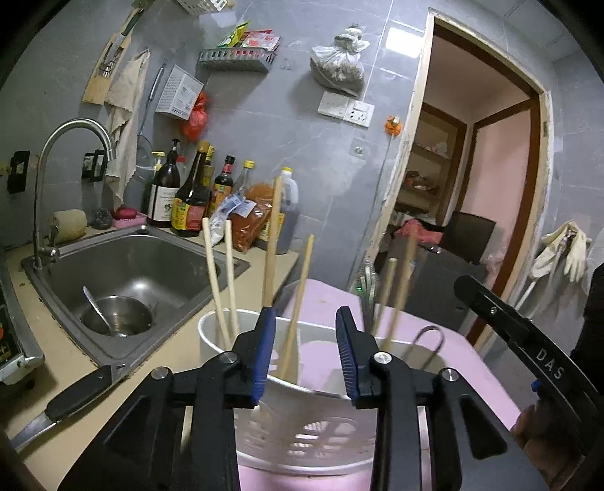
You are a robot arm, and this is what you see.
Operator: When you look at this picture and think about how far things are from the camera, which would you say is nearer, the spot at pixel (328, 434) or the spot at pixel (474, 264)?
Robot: The spot at pixel (328, 434)
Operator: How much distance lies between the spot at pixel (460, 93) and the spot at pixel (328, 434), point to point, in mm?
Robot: Roughly 2492 mm
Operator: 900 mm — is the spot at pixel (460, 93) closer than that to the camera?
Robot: Nope
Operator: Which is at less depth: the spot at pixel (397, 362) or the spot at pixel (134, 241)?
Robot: The spot at pixel (397, 362)
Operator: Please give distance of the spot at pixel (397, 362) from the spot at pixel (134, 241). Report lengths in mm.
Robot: Roughly 636 mm
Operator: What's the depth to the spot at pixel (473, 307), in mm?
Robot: Roughly 121 mm
